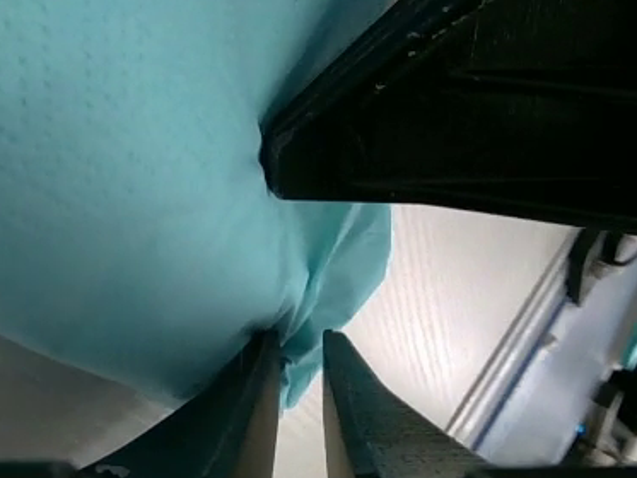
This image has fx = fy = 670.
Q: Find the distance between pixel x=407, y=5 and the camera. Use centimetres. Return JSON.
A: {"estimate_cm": 11.2}
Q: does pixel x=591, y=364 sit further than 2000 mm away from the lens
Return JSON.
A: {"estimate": false}
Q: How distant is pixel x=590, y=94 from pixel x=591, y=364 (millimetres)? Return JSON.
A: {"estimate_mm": 643}
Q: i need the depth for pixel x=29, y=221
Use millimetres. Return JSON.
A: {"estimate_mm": 88}
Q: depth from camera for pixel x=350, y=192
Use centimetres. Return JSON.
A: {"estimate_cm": 12.4}
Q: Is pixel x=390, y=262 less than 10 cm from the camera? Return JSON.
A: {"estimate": false}
